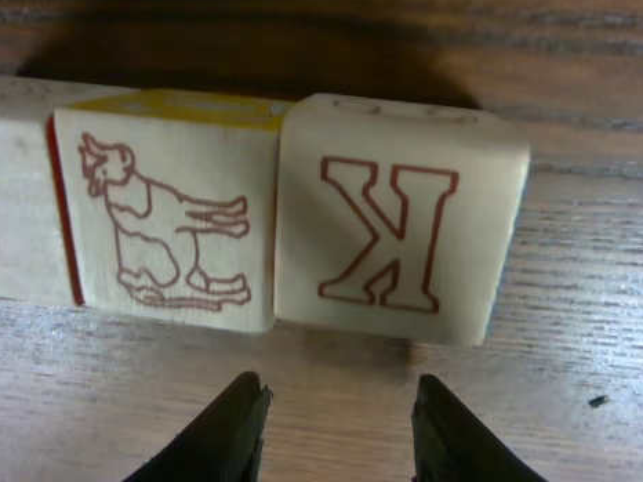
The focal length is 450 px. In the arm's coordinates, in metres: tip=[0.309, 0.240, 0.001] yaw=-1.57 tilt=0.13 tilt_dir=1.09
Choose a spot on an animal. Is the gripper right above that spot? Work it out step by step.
Animal: pixel (160, 218)
Spot straight below the gripper: (340, 366)
Error right in the picture: about -0.022 m
Error up in the picture: about 0.046 m
Picture right, in the arm's axes = (cos(yaw), sin(yaw)) = (cos(-1.57), sin(-1.57)) = (0.001, -1.000)
Picture up, in the arm's axes = (-sin(yaw), cos(yaw)) = (1.000, 0.001)
Move = error right * picture right + error up * picture up = -0.022 * (0.001, -1.000) + 0.046 * (1.000, 0.001) = (0.046, 0.022) m
New position = tip + move = (0.309, 0.240) + (0.046, 0.022) = (0.355, 0.262) m
Distance to move = sqrt(0.046^2 + 0.022^2) = 0.051 m
Lined up (within 0.02 m)? 0.051 >= 0.02, so no
